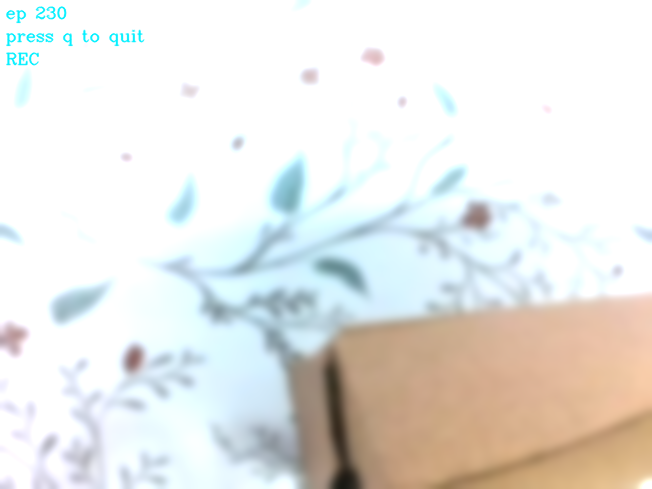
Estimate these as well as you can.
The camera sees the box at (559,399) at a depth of 8.5 cm.
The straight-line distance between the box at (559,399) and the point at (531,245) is 14.9 cm.
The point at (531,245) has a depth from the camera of 22.1 cm.
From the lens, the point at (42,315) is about 17.1 cm away.
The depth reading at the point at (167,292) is 18.4 cm.
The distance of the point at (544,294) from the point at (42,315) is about 22.6 cm.
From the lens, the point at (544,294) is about 21.5 cm away.
